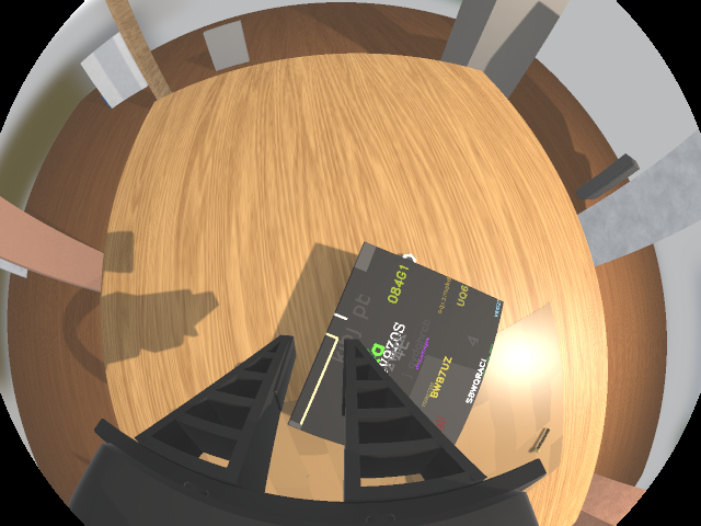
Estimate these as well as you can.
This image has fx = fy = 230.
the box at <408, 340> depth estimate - 152 mm.
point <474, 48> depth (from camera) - 646 mm.
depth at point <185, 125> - 239 mm.
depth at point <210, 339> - 173 mm.
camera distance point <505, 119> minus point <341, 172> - 62 mm.
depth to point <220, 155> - 224 mm.
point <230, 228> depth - 201 mm.
